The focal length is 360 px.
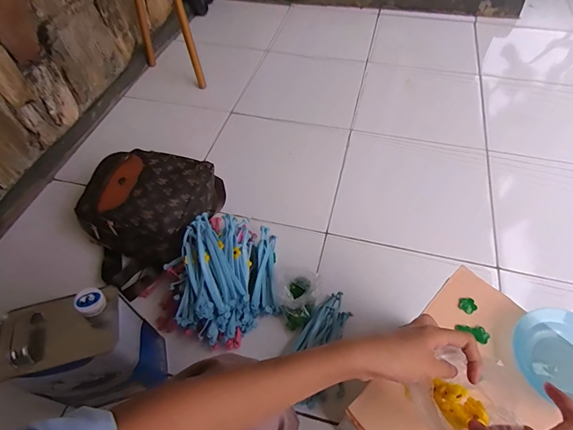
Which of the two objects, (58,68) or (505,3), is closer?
(58,68)

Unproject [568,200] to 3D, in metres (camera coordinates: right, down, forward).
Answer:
(0.816, -0.042, 1.034)

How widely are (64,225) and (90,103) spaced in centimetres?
38.3

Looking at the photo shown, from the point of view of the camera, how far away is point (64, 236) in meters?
0.96

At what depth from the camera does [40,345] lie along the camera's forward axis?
52.8 cm

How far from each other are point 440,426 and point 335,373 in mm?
125

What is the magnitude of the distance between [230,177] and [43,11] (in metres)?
0.62

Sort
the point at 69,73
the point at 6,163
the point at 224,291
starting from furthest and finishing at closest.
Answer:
the point at 69,73, the point at 6,163, the point at 224,291

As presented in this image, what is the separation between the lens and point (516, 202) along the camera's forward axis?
3.714 ft

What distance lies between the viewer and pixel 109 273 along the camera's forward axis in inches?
31.03

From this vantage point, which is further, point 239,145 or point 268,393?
point 239,145

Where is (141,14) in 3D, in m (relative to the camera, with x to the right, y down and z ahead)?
(-0.498, -0.689, 1.230)

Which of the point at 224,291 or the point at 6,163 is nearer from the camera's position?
the point at 224,291

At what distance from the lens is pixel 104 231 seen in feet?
2.53

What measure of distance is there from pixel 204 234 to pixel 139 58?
0.85m

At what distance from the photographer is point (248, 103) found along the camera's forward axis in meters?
1.17

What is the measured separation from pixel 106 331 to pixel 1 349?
12.8 centimetres

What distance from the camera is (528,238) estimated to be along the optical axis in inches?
43.26

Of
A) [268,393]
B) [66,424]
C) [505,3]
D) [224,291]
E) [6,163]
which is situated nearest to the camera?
[66,424]

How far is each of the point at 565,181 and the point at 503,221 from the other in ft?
0.65

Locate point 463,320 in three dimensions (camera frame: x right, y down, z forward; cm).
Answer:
(24.5, 14.6, 49.5)

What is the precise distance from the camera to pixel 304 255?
84.1 centimetres

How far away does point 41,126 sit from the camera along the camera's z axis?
93.8 cm
